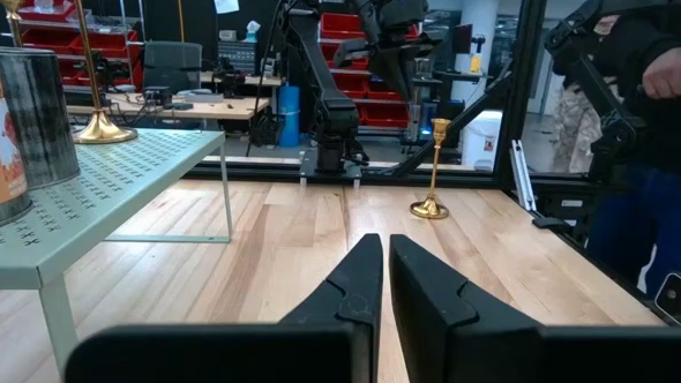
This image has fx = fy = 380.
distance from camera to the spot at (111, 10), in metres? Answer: 3.173 metres.
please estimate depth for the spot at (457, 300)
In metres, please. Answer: 0.066 metres.
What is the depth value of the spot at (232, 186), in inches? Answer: 28.4 inches.
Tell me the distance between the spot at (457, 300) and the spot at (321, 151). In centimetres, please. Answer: 69.1 centimetres.
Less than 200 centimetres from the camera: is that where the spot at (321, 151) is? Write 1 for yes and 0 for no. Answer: 1
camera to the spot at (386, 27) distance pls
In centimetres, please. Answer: 55.0 centimetres.
